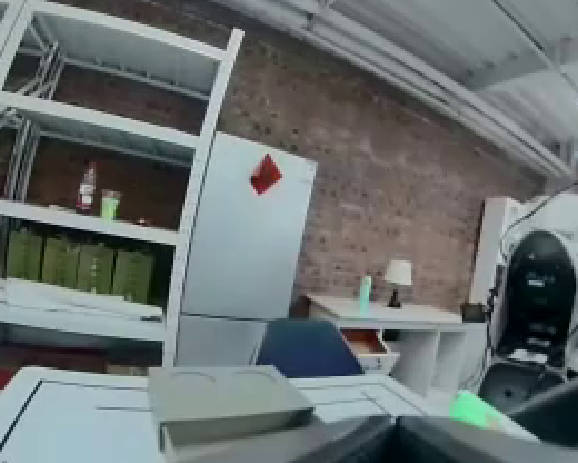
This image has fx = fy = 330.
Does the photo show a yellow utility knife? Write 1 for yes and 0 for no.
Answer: 0
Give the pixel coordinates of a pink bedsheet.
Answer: I can't answer that: there isn't a pink bedsheet in the photo.
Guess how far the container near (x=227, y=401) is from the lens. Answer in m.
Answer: The container near (x=227, y=401) lies at roughly 0.50 metres from the camera.
